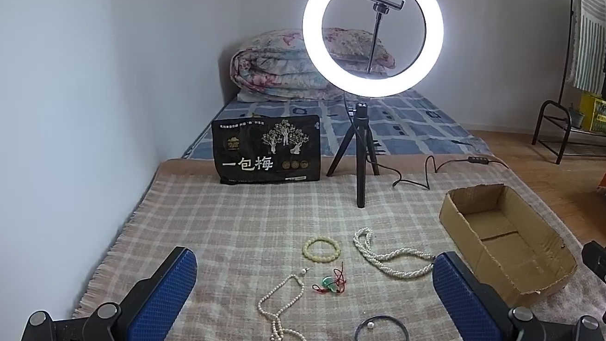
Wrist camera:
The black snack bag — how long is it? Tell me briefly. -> around 23.2cm
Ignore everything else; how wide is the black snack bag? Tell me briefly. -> Roughly 14.3cm.
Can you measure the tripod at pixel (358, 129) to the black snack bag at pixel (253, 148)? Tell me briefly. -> Straight line: 22.3cm.
